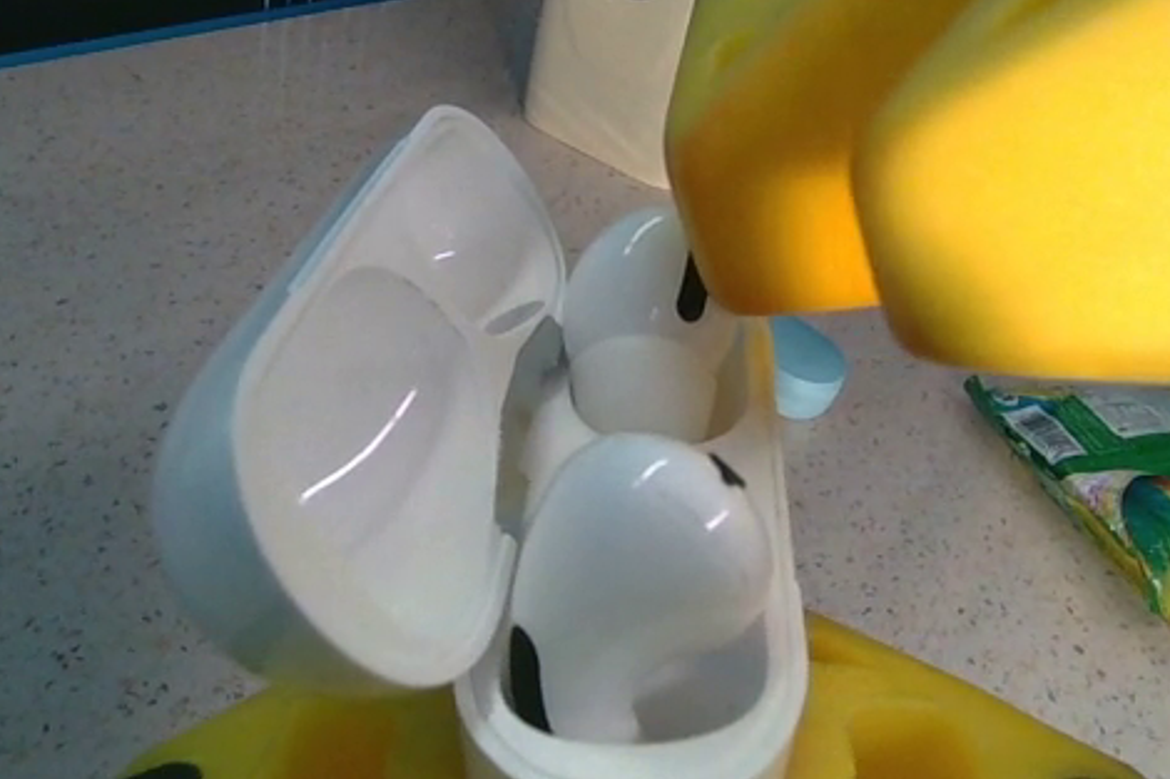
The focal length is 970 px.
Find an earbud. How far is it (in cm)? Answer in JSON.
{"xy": [645, 553], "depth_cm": 5.3}
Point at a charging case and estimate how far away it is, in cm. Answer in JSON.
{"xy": [357, 446], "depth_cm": 5.4}
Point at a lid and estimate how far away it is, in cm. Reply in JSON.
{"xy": [347, 533], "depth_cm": 4.9}
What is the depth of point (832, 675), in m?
0.07
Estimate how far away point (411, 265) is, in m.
0.07
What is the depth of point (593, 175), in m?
0.55
